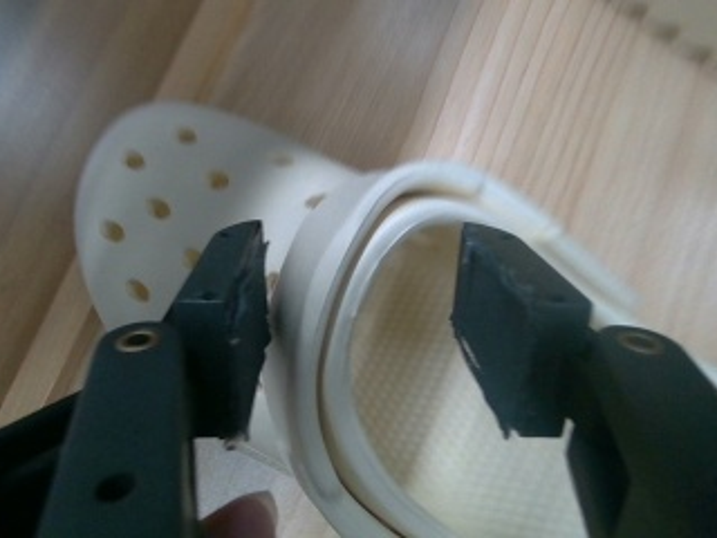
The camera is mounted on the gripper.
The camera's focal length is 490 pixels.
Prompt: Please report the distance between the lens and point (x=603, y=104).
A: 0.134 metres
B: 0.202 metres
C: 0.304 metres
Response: B

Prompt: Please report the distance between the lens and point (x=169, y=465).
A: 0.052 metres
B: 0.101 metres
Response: A

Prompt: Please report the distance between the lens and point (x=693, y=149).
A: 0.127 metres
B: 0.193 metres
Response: B

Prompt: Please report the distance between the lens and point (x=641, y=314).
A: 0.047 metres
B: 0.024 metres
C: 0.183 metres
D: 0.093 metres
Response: C

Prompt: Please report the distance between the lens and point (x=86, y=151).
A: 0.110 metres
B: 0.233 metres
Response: B

